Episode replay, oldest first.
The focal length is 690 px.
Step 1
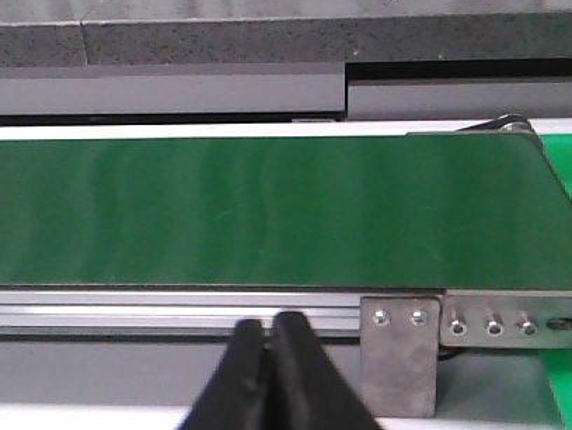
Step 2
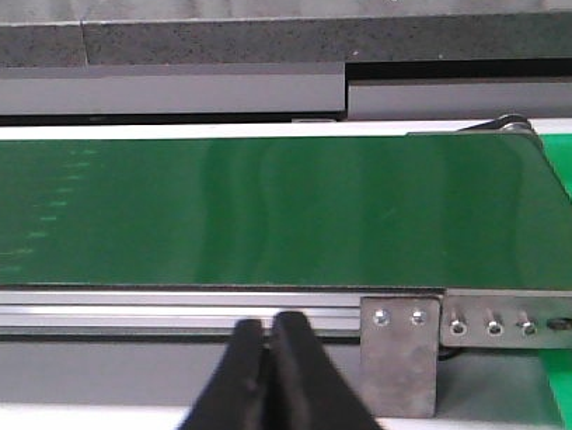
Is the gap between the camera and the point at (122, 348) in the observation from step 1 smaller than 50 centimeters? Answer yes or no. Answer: yes
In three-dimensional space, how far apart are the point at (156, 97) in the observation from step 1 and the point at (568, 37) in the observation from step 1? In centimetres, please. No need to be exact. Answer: 35 centimeters
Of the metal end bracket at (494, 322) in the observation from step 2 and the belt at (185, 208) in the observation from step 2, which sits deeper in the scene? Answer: the belt
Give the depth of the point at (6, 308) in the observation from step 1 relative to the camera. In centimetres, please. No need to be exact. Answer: 31 centimeters
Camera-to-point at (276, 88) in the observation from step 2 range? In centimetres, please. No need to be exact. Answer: 61 centimeters
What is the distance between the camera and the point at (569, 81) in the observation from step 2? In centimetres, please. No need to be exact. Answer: 59 centimeters
